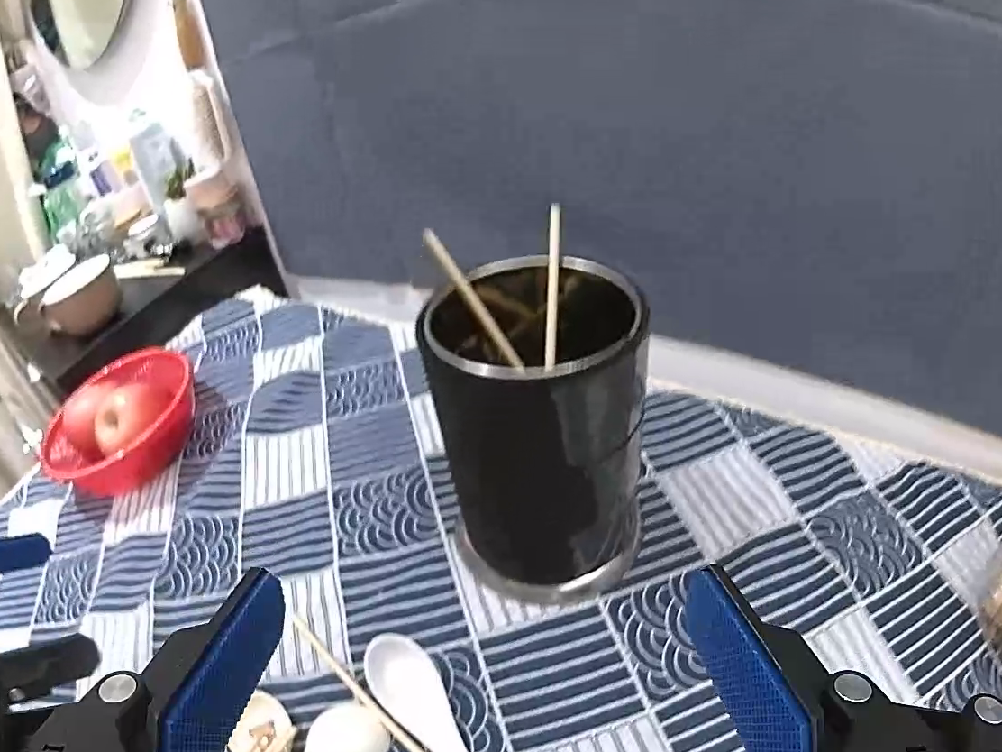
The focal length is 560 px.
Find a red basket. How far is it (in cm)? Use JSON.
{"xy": [120, 425], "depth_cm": 40.1}
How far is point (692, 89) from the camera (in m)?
0.309
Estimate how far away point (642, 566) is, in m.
0.320
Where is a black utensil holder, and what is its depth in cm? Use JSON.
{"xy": [539, 438], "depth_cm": 23.1}
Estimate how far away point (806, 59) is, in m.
0.247
